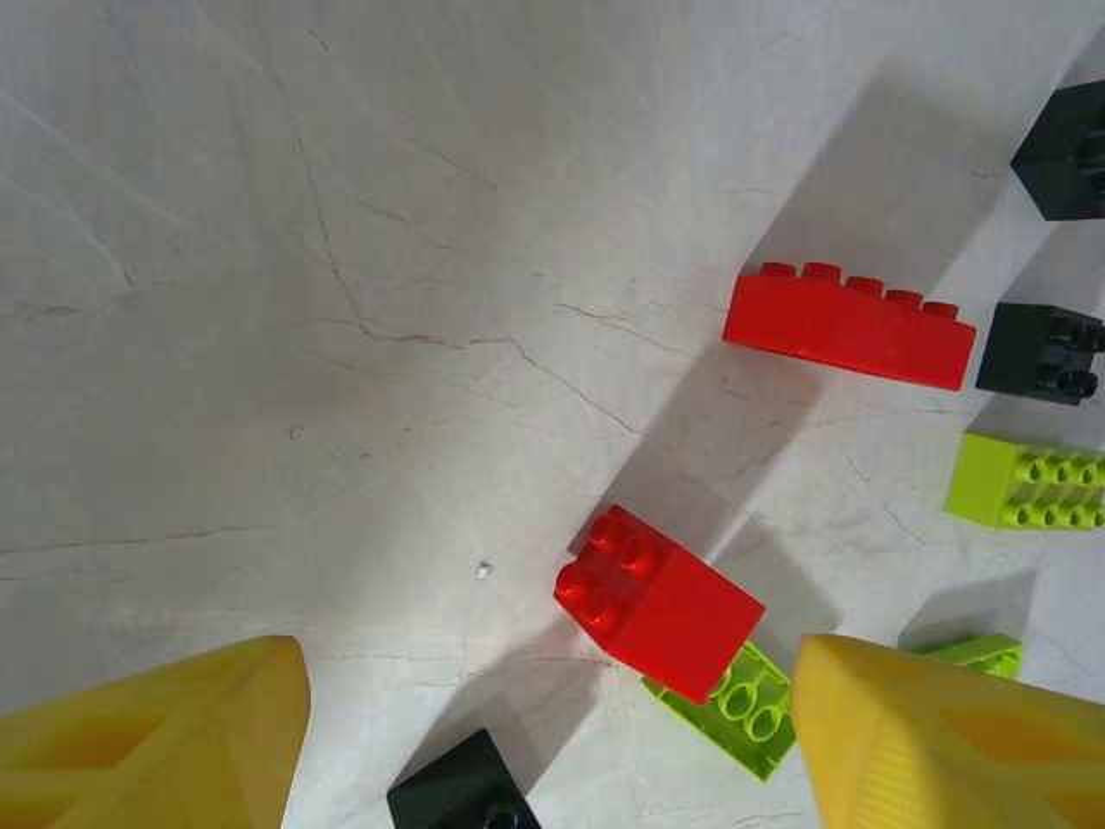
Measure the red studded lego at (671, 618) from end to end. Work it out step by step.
True size ≈ 4.8 cm
Edges: (578, 556), (732, 659)
Size in pixels = √((732 − 578)² + (659 − 556)²) = 185 px
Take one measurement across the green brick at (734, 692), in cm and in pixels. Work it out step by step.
True size ≈ 3.0 cm
Edges: (703, 733), (764, 656)
Size in pixels = √((764 − 703)² + (733 − 656)²) = 98 px
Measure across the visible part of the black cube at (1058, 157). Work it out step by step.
True size ≈ 4.2 cm
Edges: (1058, 90), (1058, 220)
Size in pixels = 220 − 90 = 130 px
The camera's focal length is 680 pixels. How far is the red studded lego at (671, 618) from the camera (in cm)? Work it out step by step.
Distance from the camera = focal length × true size / size in pixels = 680 × 4.8 / 185 = 17.6 cm
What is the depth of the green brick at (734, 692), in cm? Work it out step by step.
Distance from the camera = focal length × true size / size in pixels = 680 × 3.0 / 98 = 20.8 cm
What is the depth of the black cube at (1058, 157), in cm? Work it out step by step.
Distance from the camera = focal length × true size / size in pixels = 680 × 4.2 / 130 = 22.0 cm
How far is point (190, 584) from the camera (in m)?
0.15
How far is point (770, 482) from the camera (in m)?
0.21
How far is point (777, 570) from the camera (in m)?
0.22
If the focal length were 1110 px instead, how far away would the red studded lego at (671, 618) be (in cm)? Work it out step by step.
Distance from the camera = focal length × true size / size in pixels = 1110 × 4.8 / 185 = 28.8 cm
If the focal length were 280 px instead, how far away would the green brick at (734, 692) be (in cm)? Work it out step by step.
Distance from the camera = focal length × true size / size in pixels = 280 × 3.0 / 98 = 8.6 cm
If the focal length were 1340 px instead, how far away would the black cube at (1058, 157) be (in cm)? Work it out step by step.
Distance from the camera = focal length × true size / size in pixels = 1340 × 4.2 / 130 = 43.3 cm
